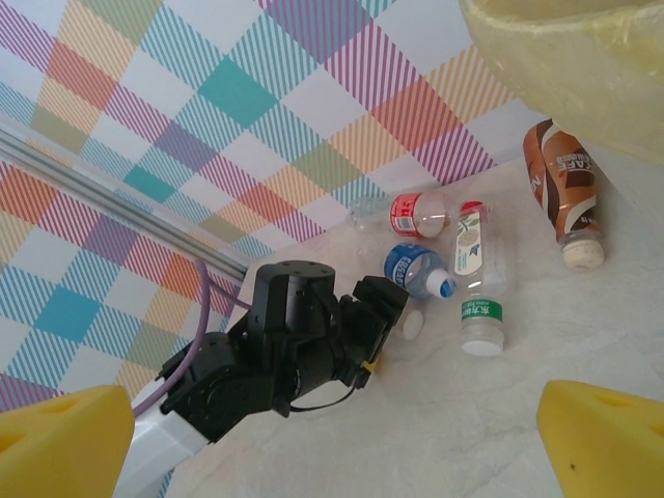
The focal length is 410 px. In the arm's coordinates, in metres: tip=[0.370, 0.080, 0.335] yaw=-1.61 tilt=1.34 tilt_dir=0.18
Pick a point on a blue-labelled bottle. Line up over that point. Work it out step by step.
Blue-labelled bottle: pixel (415, 268)
Where the gripper would land: below the image
Error right in the image ~ -0.111 m
Error up in the image ~ 0.292 m
Image right, in the arm's axes = (cos(yaw), sin(yaw)) = (cos(-1.61), sin(-1.61)) = (-0.039, -0.999)
Image up, in the arm's axes = (-sin(yaw), cos(yaw)) = (0.999, -0.039)
Move = error right * image right + error up * image up = -0.111 * (-0.039, -0.999) + 0.292 * (0.999, -0.039) = (0.296, 0.100) m
Target = tip + move = (0.370, 0.080) + (0.296, 0.100) = (0.666, 0.180) m
Length of the move = sqrt(0.296**2 + 0.100**2) = 0.312 m
Lined up before the move (within 0.02 m)? 0.312 >= 0.02, so no
